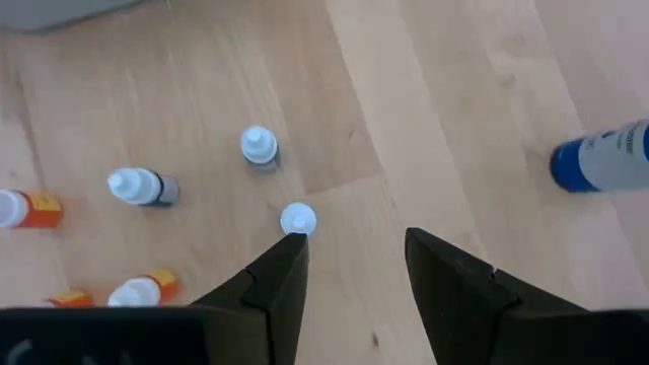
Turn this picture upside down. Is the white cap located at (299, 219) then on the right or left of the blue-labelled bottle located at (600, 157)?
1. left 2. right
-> 2
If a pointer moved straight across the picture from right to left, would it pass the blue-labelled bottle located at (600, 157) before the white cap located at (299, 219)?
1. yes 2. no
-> 1
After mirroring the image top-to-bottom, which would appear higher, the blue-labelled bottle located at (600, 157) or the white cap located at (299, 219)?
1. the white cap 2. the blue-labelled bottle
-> 1
